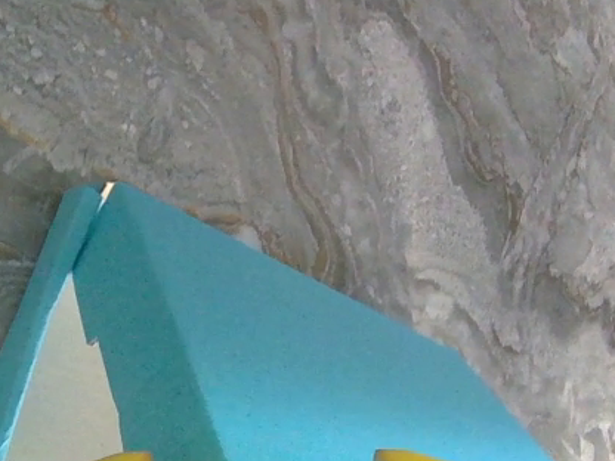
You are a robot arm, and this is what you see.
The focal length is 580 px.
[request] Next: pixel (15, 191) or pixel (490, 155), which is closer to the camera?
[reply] Pixel (15, 191)
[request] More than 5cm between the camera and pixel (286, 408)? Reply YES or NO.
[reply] YES
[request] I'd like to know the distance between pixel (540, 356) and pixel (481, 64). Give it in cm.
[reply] 19.5cm
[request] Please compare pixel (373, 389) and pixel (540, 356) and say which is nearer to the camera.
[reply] Pixel (373, 389)
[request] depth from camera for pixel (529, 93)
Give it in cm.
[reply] 36.9cm
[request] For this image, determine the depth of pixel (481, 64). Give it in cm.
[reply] 33.3cm
